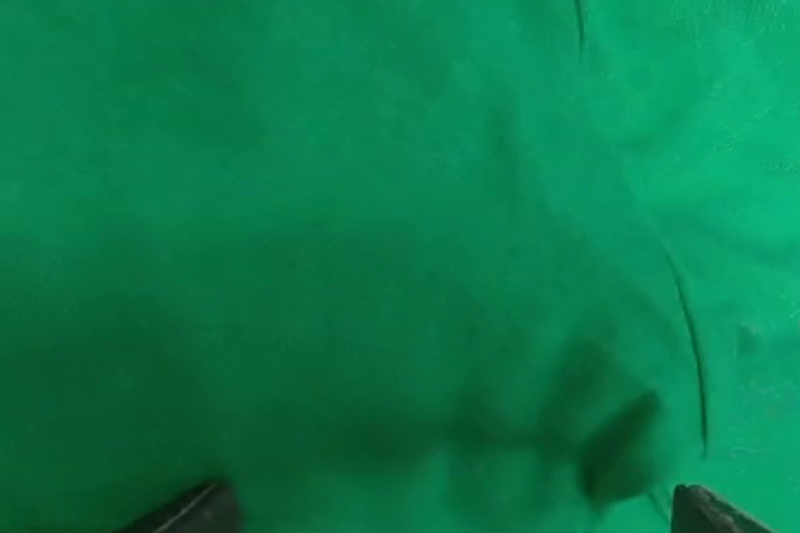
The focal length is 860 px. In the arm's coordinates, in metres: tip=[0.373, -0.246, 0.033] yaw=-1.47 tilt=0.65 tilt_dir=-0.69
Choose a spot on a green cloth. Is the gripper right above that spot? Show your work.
Green cloth: at (462, 191)
Where the gripper would land: (412, 460)
Gap right in the image ≈ 0.010 m
Gap up in the image ≈ 0.050 m
Image right, in the arm's axes = (cos(yaw), sin(yaw)) = (cos(-1.47), sin(-1.47)) = (0.101, -0.995)
Image up, in the arm's axes = (-sin(yaw), cos(yaw)) = (0.995, 0.101)
Move = gap right · image right + gap up · image up = 0.010 · (0.101, -0.995) + 0.050 · (0.995, 0.101) = (0.051, -0.005) m
Goal = tip + move = (0.373, -0.246) + (0.051, -0.005) = (0.424, -0.251) m
Distance to move = √(0.051² + (-0.005)²) = 0.051 m
Lined up (within 0.02 m)? 0.051 ≥ 0.02, so no
